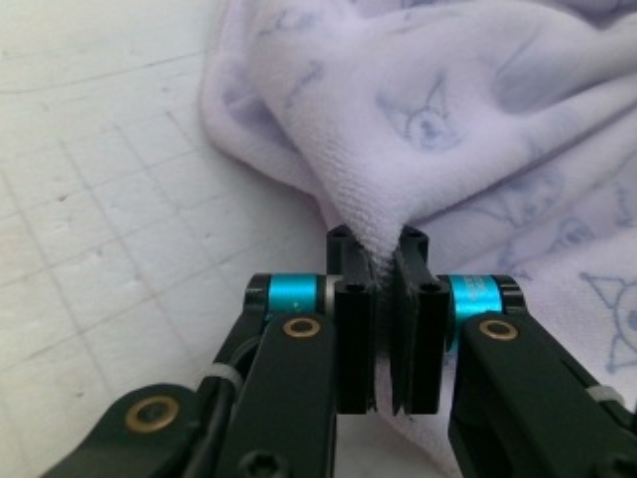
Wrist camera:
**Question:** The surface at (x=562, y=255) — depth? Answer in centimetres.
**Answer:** I'd say 13.2 cm.

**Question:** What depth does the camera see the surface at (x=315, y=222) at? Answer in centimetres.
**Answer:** Roughly 15.0 cm.

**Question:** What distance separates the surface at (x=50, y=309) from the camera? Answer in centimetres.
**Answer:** It's roughly 11.7 cm from the lens.

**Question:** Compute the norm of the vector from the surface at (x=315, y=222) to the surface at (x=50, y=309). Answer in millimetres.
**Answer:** It comes to 82 mm.

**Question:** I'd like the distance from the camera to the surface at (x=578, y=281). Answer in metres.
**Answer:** Depth: 0.121 m.

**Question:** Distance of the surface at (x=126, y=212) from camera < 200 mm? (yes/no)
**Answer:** Yes.

